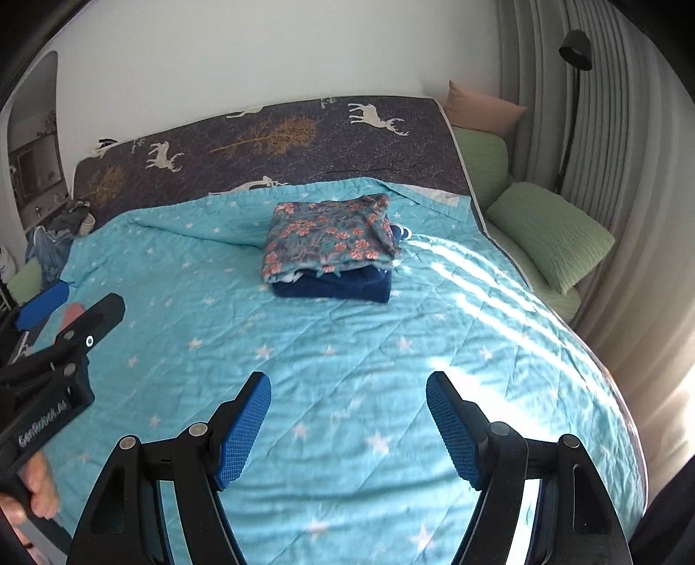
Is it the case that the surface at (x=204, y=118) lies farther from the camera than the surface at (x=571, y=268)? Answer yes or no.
yes
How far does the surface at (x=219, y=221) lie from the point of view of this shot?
approx. 74.4 centimeters
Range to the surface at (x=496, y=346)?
approx. 36.5 centimeters
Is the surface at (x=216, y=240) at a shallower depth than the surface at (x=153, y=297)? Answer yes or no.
no
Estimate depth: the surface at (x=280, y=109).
approx. 94.0 centimeters
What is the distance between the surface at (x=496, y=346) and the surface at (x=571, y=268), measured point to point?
approx. 55.7 centimeters
